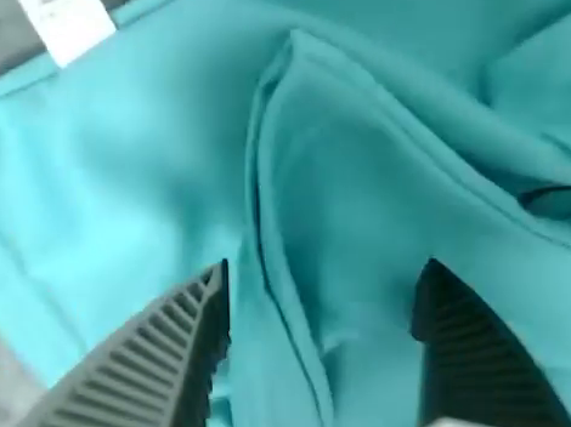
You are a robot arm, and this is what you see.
### Along the viewing direction, how far away is point (433,314)? Roughly is fine. Answer in a sentence.
It's about 109 mm away.

### Along the viewing direction, how far away is point (247,290)? Roughly is fine. Answer in a sentence.
It's about 132 mm away.

### Along the viewing direction, how far away is point (479,357)? Roughly is fine. Answer in a sentence.
It's about 96 mm away.

### Along the viewing direction, how far away is point (359,43)? Roughly is fine. Answer in a sentence.
It's about 119 mm away.

